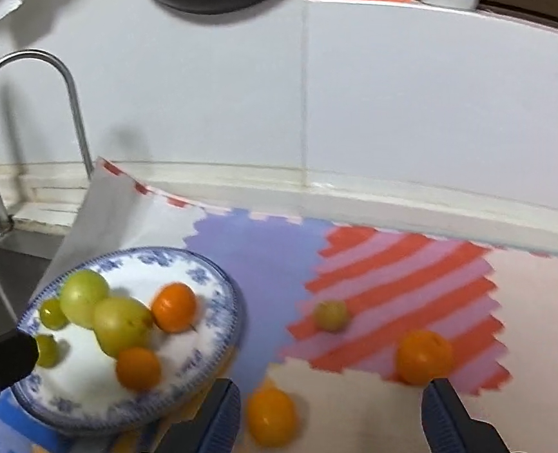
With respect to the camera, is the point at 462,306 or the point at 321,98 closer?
the point at 462,306

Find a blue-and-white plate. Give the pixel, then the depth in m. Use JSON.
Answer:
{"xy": [223, 307], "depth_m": 0.328}

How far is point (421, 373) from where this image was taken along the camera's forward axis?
24.4 centimetres

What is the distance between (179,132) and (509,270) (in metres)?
0.406

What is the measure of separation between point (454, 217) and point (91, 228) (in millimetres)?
394

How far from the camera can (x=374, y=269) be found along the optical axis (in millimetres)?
379

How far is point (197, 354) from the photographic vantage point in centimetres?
28.6

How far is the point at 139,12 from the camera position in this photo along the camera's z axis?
397mm

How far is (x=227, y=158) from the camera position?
46.3 cm

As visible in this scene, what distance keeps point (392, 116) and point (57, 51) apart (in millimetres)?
451

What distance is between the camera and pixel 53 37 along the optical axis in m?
0.444

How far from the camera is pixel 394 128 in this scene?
38.2 centimetres

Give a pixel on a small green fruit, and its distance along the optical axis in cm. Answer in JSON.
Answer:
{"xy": [330, 314], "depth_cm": 30.3}

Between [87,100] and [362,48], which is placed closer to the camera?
[362,48]

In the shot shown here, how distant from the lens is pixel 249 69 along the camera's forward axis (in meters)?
0.398

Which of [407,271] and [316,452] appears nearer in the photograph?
[316,452]

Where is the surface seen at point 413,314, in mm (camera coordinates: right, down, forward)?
(115, 75, 321)

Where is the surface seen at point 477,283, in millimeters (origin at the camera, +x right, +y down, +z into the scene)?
(192, 52, 350)

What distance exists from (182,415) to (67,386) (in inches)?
4.10
